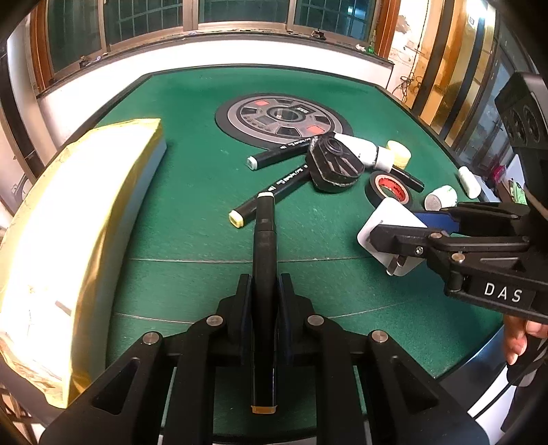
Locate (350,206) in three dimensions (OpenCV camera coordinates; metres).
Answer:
(0.085, -0.019, 0.195)

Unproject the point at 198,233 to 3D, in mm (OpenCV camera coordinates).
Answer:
(-53, 6, 162)

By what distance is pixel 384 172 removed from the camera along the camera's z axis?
213mm

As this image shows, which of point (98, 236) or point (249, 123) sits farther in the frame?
point (249, 123)

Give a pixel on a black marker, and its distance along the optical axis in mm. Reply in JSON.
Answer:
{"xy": [263, 261], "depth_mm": 122}

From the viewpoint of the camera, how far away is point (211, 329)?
0.07m

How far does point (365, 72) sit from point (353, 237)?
144.8 centimetres

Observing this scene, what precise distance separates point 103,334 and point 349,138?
293mm

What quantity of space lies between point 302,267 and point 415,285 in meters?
0.11

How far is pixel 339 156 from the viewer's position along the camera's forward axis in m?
0.19

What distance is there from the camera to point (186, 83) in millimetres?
394

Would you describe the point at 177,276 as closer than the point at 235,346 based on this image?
No

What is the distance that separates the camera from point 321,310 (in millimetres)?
134

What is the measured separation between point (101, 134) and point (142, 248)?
168 mm

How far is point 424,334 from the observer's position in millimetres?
121

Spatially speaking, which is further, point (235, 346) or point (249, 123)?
point (249, 123)

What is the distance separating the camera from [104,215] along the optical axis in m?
0.11

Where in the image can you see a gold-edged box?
(79, 222)

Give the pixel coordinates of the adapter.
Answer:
(383, 222)

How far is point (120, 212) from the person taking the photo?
0.13 metres
